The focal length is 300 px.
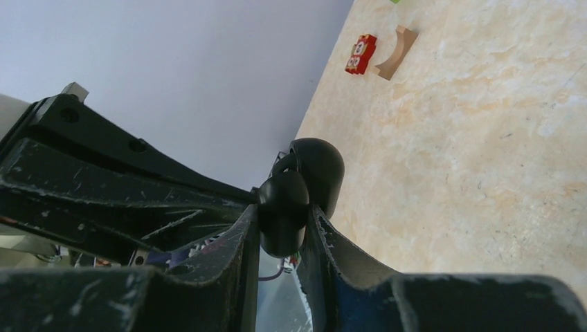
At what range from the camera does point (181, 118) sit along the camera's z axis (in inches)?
29.54

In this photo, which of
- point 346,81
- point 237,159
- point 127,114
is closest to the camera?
point 346,81

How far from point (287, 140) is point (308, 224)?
2.331ft

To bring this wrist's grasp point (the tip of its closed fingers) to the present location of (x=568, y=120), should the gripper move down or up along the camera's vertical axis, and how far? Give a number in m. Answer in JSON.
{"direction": "up", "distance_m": 0.058}

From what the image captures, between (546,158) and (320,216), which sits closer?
(320,216)

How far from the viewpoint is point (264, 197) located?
128mm

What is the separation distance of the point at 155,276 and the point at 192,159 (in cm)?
80.3

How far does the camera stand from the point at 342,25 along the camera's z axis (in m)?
0.75

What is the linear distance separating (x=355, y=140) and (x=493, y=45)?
239 mm

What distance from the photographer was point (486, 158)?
289 mm

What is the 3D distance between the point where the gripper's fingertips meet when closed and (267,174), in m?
0.73

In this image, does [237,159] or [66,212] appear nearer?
[66,212]

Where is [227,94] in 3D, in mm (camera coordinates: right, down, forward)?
(-167, -186, 754)

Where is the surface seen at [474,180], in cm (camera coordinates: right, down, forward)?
(17.9, 1.3, 29.4)

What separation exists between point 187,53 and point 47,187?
643mm

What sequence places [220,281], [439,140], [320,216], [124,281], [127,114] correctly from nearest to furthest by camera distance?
[124,281]
[220,281]
[320,216]
[439,140]
[127,114]

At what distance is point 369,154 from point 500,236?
23.1cm

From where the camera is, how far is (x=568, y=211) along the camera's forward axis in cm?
21.9

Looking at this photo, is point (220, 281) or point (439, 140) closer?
point (220, 281)

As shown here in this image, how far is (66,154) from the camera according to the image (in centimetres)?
13.9

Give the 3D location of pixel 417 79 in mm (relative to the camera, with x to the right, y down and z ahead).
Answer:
(172, -123, 413)

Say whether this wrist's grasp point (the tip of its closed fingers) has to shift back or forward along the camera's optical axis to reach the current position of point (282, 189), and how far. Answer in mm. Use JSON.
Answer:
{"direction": "back", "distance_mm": 25}

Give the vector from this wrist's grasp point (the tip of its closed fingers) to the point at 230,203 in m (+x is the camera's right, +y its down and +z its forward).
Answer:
(-0.030, -0.001, 0.013)

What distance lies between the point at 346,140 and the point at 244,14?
0.40 m

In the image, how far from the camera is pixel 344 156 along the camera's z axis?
53.3cm

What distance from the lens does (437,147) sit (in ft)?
1.15

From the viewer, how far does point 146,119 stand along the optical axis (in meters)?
0.73
